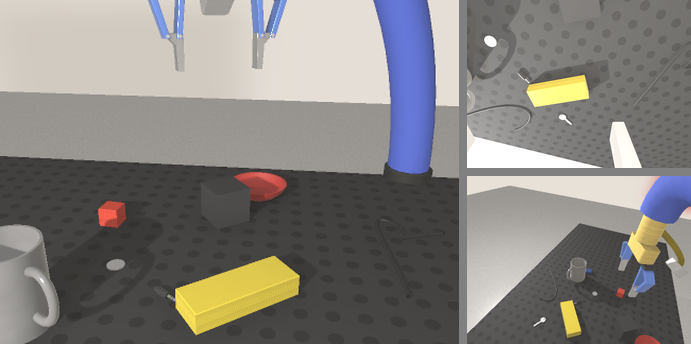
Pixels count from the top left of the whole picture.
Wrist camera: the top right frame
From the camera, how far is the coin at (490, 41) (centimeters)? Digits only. 33
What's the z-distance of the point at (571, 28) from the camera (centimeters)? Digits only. 31
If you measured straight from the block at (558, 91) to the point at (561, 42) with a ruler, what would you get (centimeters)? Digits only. 11
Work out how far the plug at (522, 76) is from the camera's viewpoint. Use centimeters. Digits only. 37
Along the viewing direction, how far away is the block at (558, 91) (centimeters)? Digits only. 37
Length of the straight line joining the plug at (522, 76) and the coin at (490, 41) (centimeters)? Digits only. 10
